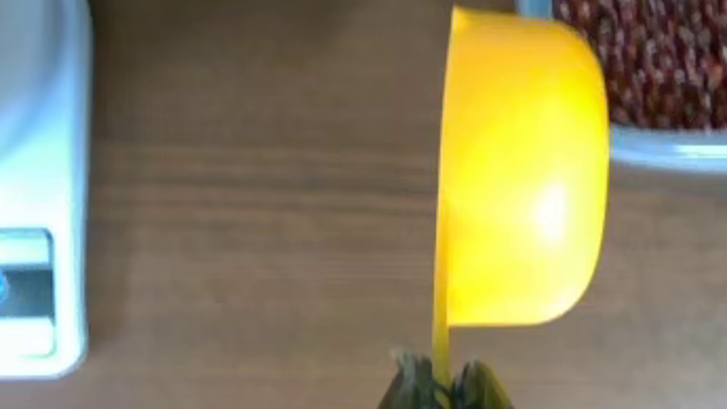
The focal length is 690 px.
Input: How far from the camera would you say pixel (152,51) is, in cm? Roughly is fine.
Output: ~33 centimeters
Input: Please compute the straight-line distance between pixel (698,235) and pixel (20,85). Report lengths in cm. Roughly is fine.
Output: ~30 centimeters
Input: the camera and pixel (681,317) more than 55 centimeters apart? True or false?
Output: false
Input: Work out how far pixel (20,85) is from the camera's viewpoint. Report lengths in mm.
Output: ~306 millimeters
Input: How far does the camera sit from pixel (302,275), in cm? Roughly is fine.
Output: ~31 centimeters
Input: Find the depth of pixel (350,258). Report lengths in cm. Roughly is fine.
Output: ~31 centimeters
